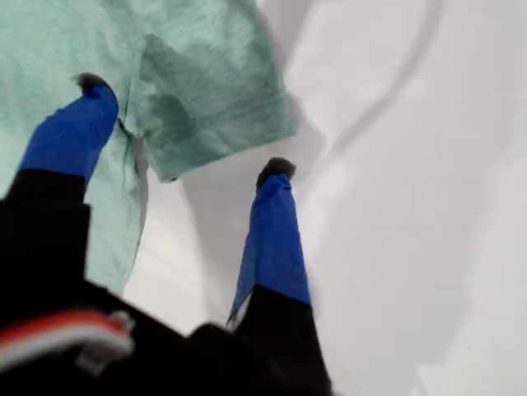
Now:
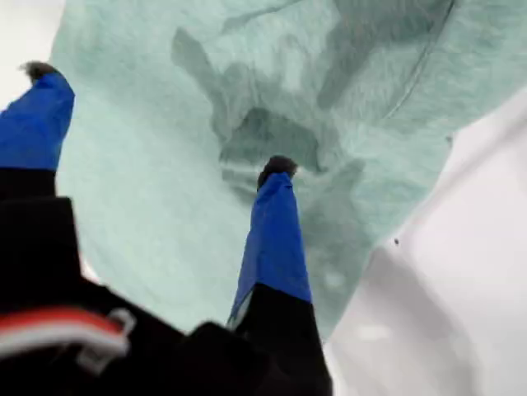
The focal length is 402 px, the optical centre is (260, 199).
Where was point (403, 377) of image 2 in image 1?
[189, 233]
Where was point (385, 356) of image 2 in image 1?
[171, 220]
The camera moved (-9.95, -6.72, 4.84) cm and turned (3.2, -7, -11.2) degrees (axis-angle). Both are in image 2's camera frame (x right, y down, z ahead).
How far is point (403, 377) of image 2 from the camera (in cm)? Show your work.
Same point in image 1: (189, 233)
Lens distortion: small
With the camera's turn undone = (189, 233) rotated by (-3.2, 7, 11.2) degrees = (231, 245)
Disparity in x = 231 - 403 = -172 px
Pixels from centre = 231 - 260 = -29 px
Depth = (focal length * move right - pixels from centre * move ahead) / disparity = (402 * (-9.95) - (-29) * 4.84) / (-172) = (-3999.9 - (-140.36)) / (-172) = -3859.54 / (-172) = 22.4 cm
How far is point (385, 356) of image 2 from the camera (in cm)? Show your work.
Same point in image 1: (171, 220)
Lens distortion: small
With the camera's turn undone = (171, 220) rotated by (-3.2, 7, 11.2) degrees = (216, 229)
Disparity in x = 216 - 385 = -169 px
Pixels from centre = 216 - 260 = -44 px
Depth = (focal length * move right - pixels from centre * move ahead) / disparity = (402 * (-9.95) - (-44) * 4.84) / (-169) = (-3999.9 - (-212.96)) / (-169) = -3786.94 / (-169) = 22.4 cm
